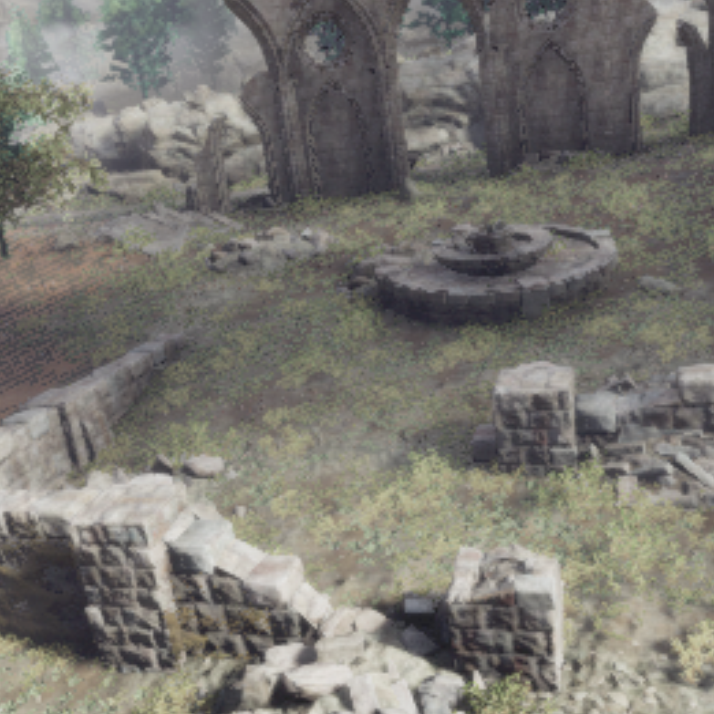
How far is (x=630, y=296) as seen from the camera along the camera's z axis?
21295 mm

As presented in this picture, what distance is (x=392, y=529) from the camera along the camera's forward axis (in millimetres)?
14893

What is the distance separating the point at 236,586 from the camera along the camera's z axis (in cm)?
1223

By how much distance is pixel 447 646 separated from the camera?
1174 centimetres

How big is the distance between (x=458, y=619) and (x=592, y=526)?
12.9ft

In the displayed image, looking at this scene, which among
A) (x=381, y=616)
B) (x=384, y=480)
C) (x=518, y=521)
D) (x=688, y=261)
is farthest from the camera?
(x=688, y=261)

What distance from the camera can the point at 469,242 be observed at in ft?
81.1

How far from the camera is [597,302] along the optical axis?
21.6 m

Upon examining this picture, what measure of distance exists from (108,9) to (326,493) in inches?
2109

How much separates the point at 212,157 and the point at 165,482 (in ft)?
78.5

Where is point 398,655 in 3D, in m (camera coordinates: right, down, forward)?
(0.50, 3.92, 11.50)

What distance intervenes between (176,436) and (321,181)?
61.4 ft

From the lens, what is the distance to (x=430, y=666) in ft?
37.5

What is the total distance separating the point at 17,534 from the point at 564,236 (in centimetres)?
1760

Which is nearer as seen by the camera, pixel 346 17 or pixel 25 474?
pixel 25 474

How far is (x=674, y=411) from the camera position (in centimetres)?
1502

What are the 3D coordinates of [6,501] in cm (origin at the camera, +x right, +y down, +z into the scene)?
(-556, 230, 1335)

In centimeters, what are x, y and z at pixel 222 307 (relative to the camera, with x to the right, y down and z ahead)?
(-405, -143, 2565)

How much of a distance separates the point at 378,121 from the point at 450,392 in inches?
730

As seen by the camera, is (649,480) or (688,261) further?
(688,261)

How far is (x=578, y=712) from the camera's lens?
35.2 feet

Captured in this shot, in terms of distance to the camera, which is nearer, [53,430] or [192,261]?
[53,430]

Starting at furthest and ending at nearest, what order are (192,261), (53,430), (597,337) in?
(192,261) → (597,337) → (53,430)
